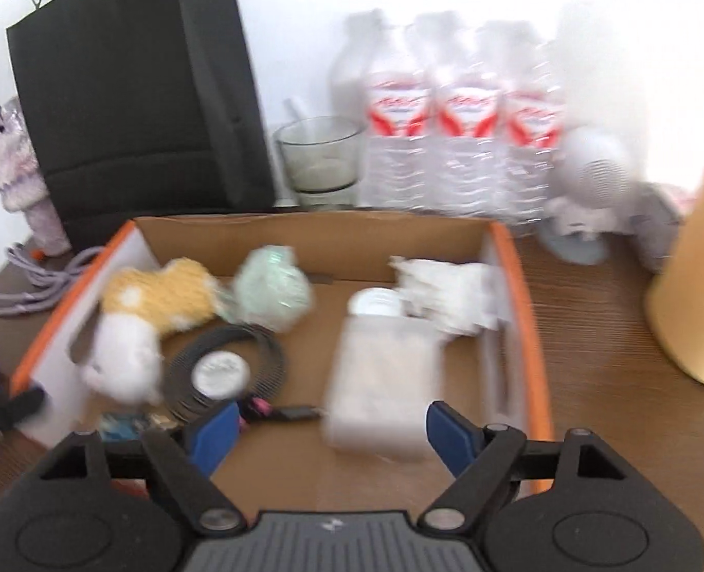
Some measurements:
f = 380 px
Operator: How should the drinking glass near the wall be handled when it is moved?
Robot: Gently and upright, gripping its sides.
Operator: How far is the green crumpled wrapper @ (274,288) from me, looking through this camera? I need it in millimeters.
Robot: Around 265 millimetres.
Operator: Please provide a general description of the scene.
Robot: An open cardboard box with orange edges rests on a dark wooden surface and holds assorted items, including a yellow and white soft toy, a coiled black strap and crumpled wrappings. Behind it, a black bag, a drinking glass and labelled plastic bottles stand near a white wall. A dark gripper with blue pads is visible in the foreground.
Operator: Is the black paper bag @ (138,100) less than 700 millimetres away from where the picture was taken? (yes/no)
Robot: Yes
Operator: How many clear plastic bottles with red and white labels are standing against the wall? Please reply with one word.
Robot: Three
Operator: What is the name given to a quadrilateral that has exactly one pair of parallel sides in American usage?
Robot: Such a quadrilateral is called a trapezoid.
